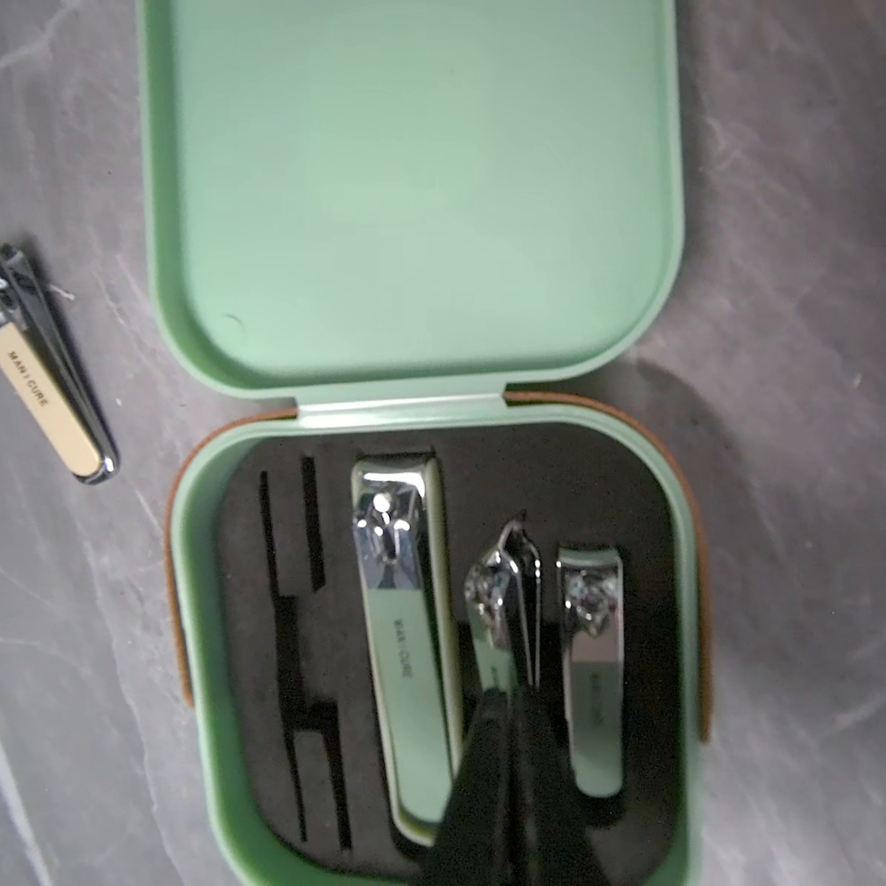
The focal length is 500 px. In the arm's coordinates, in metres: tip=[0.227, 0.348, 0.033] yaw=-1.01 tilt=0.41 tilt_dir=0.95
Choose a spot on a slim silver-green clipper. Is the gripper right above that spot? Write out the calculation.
Slim silver-green clipper: at (495, 602)
Spot straight below the gripper: (491, 690)
Offset right in the image ≈ 0.001 m
Offset up in the image ≈ 0.019 m
Image right, in the arm's axes = (cos(yaw), sin(yaw)) = (cos(-1.01), sin(-1.01)) = (0.532, -0.847)
Image up, in the arm's axes = (-sin(yaw), cos(yaw)) = (0.847, 0.532)
Move = offset right * image right + offset up * image up = 0.001 * (0.532, -0.847) + 0.019 * (0.847, 0.532) = (0.017, 0.009) m
Target = tip + move = (0.227, 0.348) + (0.017, 0.009) = (0.244, 0.357) m
Distance to move = sqrt(0.017^2 + 0.009^2) = 0.019 m
Lined up (within 0.02 m)? 0.019 < 0.02, so yes
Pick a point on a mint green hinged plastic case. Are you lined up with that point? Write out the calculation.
Mint green hinged plastic case: at (197, 614)
Spot straight below the gripper: (491, 690)
Offset right in the image ≈ -0.070 m
Offset up in the image ≈ 0.010 m
Image right, in the arm's axes = (cos(yaw), sin(yaw)) = (cos(-1.01), sin(-1.01)) = (0.532, -0.847)
Image up, in the arm's axes = (-sin(yaw), cos(yaw)) = (0.847, 0.532)
Move = offset right * image right + offset up * image up = -0.070 * (0.532, -0.847) + 0.010 * (0.847, 0.532) = (-0.029, 0.065) m
Target = tip + move = (0.227, 0.348) + (-0.029, 0.065) = (0.198, 0.413) m
Distance to move = sqrt((-0.029)^2 + 0.065^2) = 0.071 m
Lined up (within 0.02 m)? 0.071 >= 0.02, so no
